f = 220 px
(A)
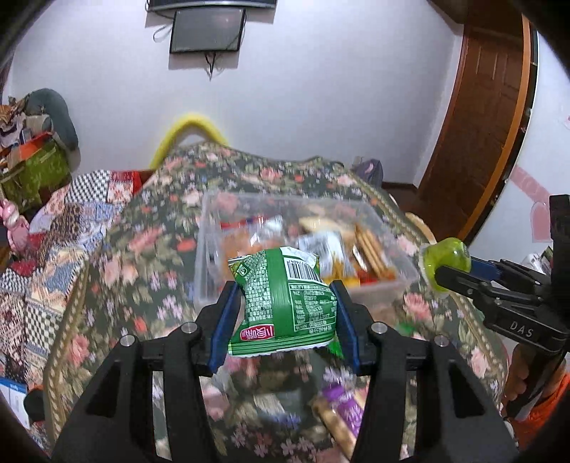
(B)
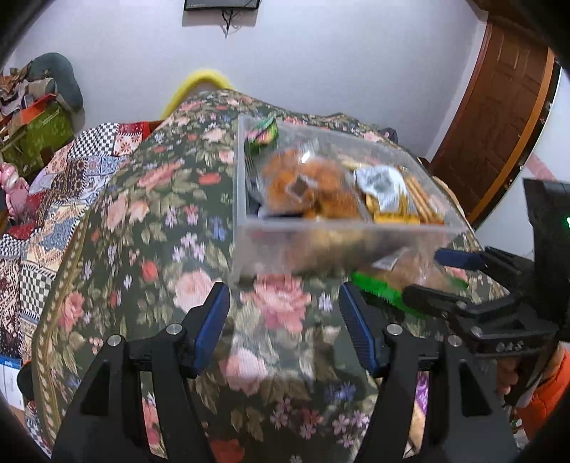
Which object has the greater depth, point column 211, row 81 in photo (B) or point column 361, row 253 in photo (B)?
point column 211, row 81 in photo (B)
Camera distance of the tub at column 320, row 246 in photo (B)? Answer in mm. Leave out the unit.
163
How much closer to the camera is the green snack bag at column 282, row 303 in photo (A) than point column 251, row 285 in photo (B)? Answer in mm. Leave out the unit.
84
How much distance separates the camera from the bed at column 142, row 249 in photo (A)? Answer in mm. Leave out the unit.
273
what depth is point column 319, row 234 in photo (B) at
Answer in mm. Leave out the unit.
145
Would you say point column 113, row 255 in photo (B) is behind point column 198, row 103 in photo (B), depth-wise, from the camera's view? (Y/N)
N
